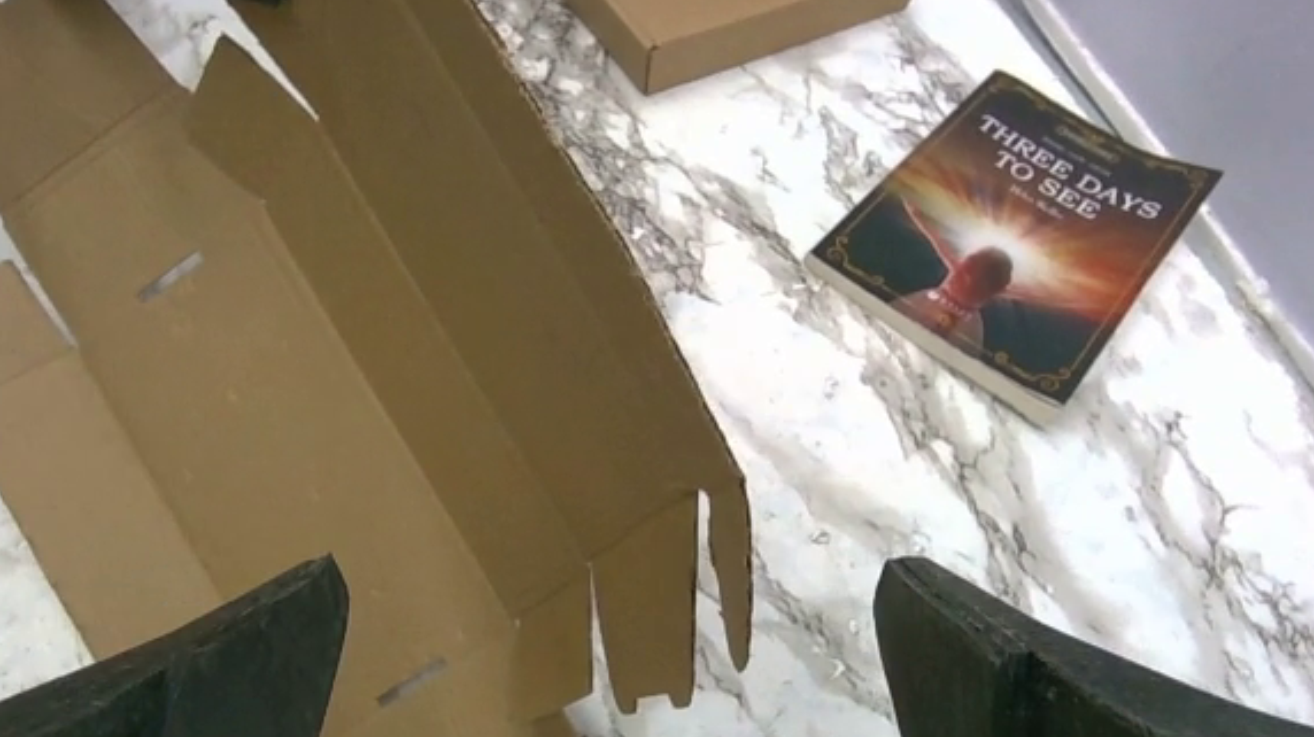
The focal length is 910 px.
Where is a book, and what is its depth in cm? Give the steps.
Location: (1005, 246)
Opposite edges: (913, 154), (1132, 302)
Size in the image = sqrt((1132 - 913)^2 + (302 - 154)^2) = 264 px
Actual size: about 14.2 cm
Distance = focal length * actual size / size in the image = 910 * 14.2 / 264 = 48.9 cm
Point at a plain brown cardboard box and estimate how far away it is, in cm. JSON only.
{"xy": [678, 17], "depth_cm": 50.0}
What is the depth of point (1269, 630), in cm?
40.1
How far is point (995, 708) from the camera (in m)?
0.101
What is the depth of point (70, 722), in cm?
8.1
